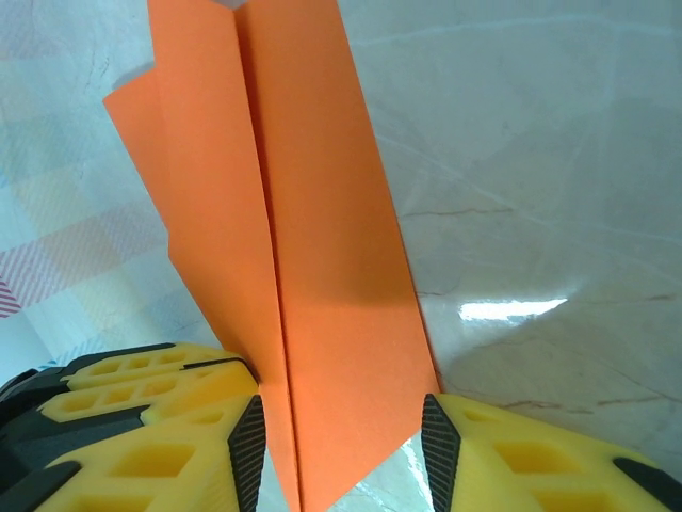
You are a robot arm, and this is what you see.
What horizontal-and-vertical displacement aligns the gripper with the creased bright orange paper sheet at pixel (354, 347) (cm)? Answer: 0.3 centimetres right, 0.5 centimetres up
How far should I advance the hand so its fingertips are level with the creased bright orange paper sheet at pixel (354, 347) (cm)? Answer: Approximately 1.8 centimetres
